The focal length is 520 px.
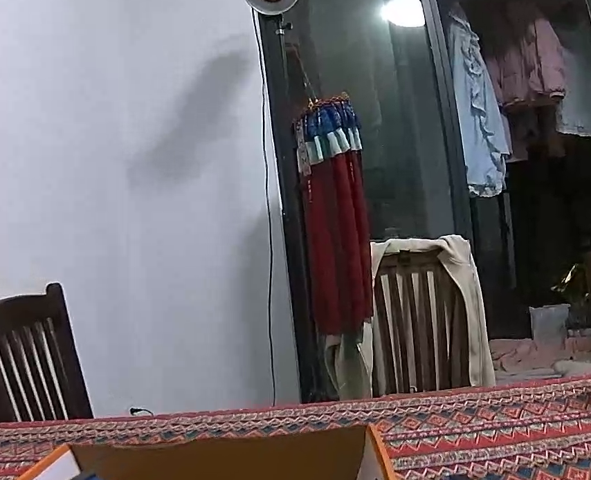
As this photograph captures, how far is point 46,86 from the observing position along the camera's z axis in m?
1.413

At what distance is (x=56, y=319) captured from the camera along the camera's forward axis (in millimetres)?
1269

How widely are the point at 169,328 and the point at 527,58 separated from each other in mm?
2474

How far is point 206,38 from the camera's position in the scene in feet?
6.939

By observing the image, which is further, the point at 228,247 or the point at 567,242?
the point at 567,242

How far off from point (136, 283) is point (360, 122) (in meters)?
1.171

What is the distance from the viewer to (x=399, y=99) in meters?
2.218

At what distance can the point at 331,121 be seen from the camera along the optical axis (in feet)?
5.428

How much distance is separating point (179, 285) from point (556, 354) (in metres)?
2.701

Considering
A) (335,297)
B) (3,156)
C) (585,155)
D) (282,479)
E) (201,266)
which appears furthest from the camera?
(585,155)

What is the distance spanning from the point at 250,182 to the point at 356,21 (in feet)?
3.037

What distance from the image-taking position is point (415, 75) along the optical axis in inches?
87.02

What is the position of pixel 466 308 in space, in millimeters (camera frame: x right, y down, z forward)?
(588, 218, 1692)

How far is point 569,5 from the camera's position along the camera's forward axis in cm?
249.0

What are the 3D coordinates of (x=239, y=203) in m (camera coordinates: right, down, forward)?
(-0.223, -0.150, 2.086)

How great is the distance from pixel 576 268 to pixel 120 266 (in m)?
3.346

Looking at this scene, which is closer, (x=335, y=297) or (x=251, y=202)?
(x=335, y=297)

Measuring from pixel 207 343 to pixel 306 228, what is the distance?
65.5 cm

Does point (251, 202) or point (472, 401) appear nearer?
point (472, 401)

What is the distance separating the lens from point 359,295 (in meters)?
1.645

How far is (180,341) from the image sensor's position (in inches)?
80.45

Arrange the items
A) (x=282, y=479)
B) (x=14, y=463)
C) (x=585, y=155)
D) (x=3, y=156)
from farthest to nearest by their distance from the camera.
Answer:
(x=585, y=155)
(x=3, y=156)
(x=14, y=463)
(x=282, y=479)

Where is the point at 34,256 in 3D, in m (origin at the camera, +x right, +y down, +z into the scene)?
(-0.693, 0.016, 1.260)
